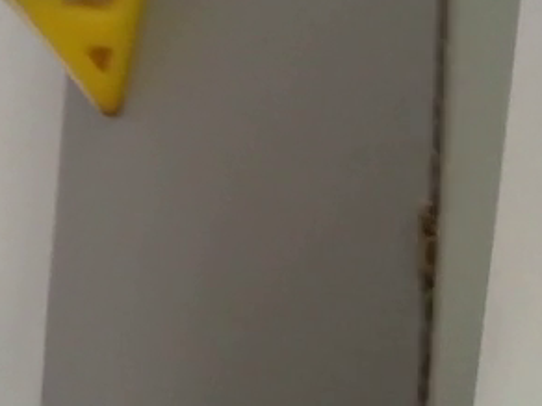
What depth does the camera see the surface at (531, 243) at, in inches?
9.3 inches

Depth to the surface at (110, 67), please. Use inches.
4.6 inches

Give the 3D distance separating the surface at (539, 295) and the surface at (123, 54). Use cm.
16.7 centimeters

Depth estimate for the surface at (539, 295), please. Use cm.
23.1 centimeters

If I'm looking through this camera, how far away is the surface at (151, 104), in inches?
4.4 inches

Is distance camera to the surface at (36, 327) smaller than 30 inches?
yes

